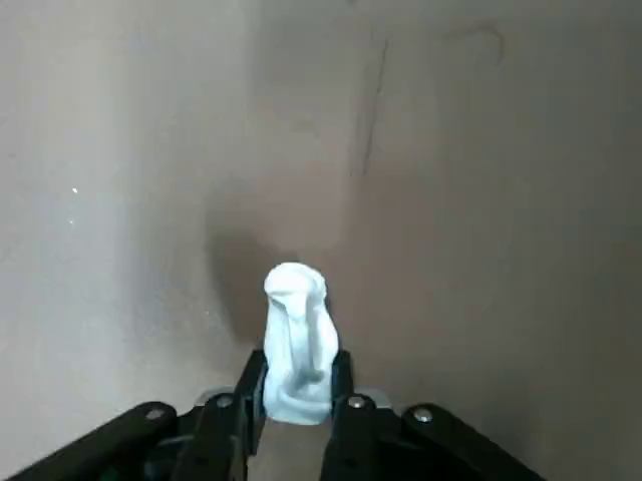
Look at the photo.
[request] Depth reading at the point at (321, 124), in mm? No need to be exact. Just the number.
[reply] 136
[request] At what distance from the camera does the point at (471, 276) appear, in mm? No need to be exact. Just the number.
[reply] 149
[request] How far does the camera sit from the modeling clay sample seen at (295, 340), in mm? No need to be exact. Just the number.
[reply] 136
[request] distance from camera to the point at (599, 126), in mm? No need to be exact. Just the number.
[reply] 134
